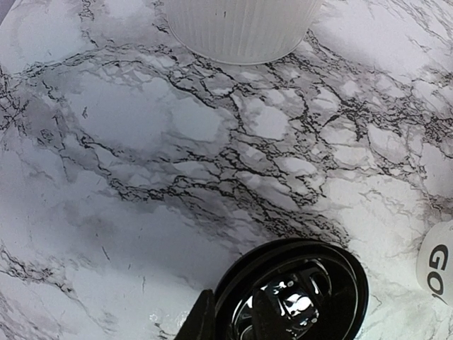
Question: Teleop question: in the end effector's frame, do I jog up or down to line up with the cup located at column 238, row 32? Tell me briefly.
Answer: It's up.

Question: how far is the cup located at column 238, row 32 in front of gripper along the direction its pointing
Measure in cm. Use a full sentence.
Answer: Depth-wise, along the approach, the cup located at column 238, row 32 lies in front of the fingers by 7.2 cm.

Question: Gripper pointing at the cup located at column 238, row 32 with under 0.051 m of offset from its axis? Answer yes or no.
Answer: No

